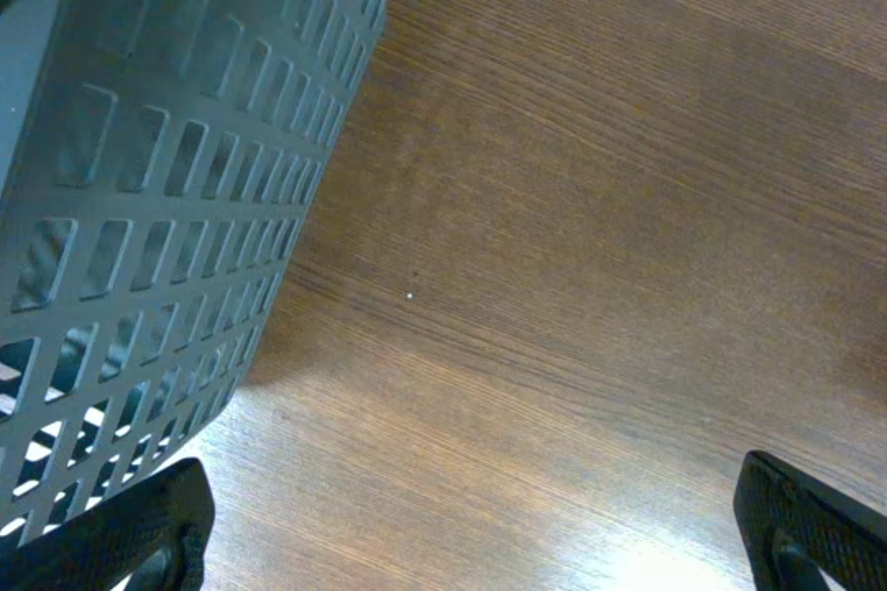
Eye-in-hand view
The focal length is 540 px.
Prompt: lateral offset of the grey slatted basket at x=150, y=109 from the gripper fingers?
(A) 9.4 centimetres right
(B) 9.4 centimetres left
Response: B

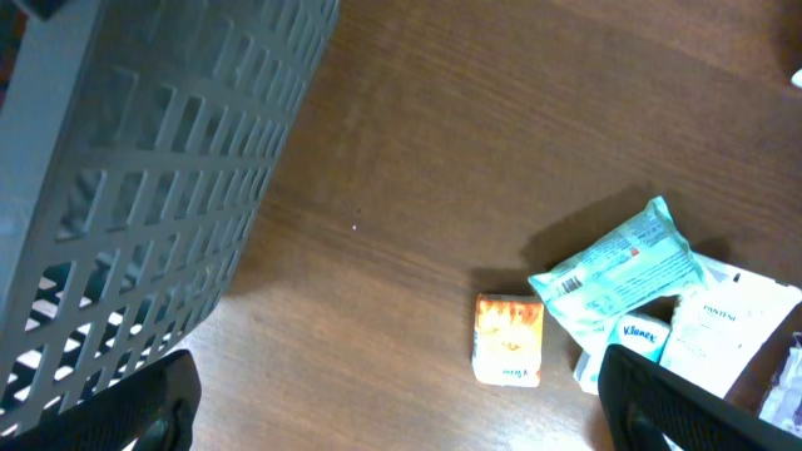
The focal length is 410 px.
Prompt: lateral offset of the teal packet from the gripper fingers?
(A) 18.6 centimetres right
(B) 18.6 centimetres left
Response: A

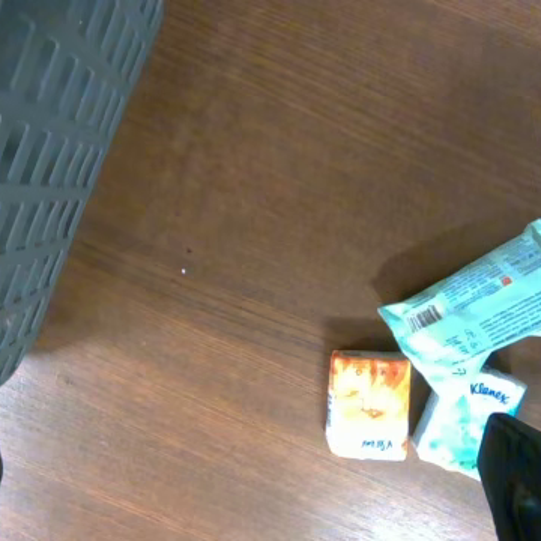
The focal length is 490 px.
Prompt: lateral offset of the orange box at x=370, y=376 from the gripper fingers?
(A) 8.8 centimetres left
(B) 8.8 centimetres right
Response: B

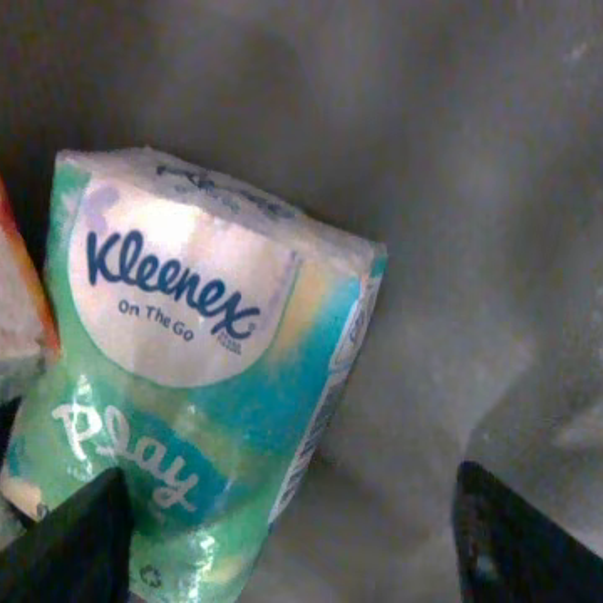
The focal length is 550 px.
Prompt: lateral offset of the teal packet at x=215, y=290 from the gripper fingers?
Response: 1.2 centimetres left.

